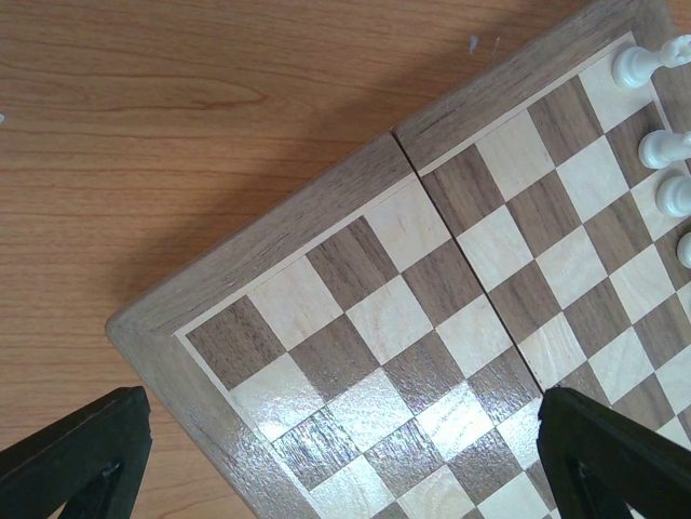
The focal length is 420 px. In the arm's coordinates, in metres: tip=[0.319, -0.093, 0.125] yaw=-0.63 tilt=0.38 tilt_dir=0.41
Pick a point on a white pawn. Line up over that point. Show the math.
White pawn: at (661, 148)
Going straight down, the gripper lands at: (303, 320)
Offset right in the image ≈ 0.164 m
Offset up in the image ≈ 0.076 m
Image right, in the arm's axes = (cos(yaw), sin(yaw)) = (cos(-0.63), sin(-0.63)) = (0.808, -0.589)
Image up, in the arm's axes = (-sin(yaw), cos(yaw)) = (0.589, 0.808)
Move = offset right × image right + offset up × image up = 0.164 × (0.808, -0.589) + 0.076 × (0.589, 0.808) = (0.177, -0.035) m
Goal = tip + move = (0.319, -0.093) + (0.177, -0.035) = (0.496, -0.128) m
Length of the move = √(0.177² + (-0.035)²) = 0.180 m
Lined up already (within 0.02 m)? 0.180 ≥ 0.02, so no
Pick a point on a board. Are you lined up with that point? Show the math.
Board: at (358, 356)
Going straight down, the gripper lands at: (303, 320)
Offset right in the image ≈ 0.025 m
Offset up in the image ≈ -0.017 m
Image right, in the arm's axes = (cos(yaw), sin(yaw)) = (cos(-0.63), sin(-0.63)) = (0.808, -0.589)
Image up, in the arm's axes = (-sin(yaw), cos(yaw)) = (0.589, 0.808)
Move = offset right × image right + offset up × image up = 0.025 × (0.808, -0.589) + (-0.017) × (0.589, 0.808) = (0.010, -0.028) m
Goal = tip + move = (0.319, -0.093) + (0.010, -0.028) = (0.329, -0.121) m
Length of the move = √(0.010² + (-0.028)²) = 0.030 m
Lined up (within 0.02 m)? 0.030 ≥ 0.02, so no
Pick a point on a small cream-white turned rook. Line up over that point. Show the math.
Small cream-white turned rook: at (637, 64)
Going straight down, the gripper lands at: (303, 320)
Offset right in the image ≈ 0.152 m
Offset up in the image ≈ 0.113 m
Image right, in the arm's axes = (cos(yaw), sin(yaw)) = (cos(-0.63), sin(-0.63)) = (0.808, -0.589)
Image up, in the arm's axes = (-sin(yaw), cos(yaw)) = (0.589, 0.808)
Move = offset right × image right + offset up × image up = 0.152 × (0.808, -0.589) + 0.113 × (0.589, 0.808) = (0.189, 0.002) m
Goal = tip + move = (0.319, -0.093) + (0.189, 0.002) = (0.508, -0.091) m
Length of the move = √(0.189² + 0.002²) = 0.189 m
Lined up already (within 0.02 m)? 0.189 ≥ 0.02, so no
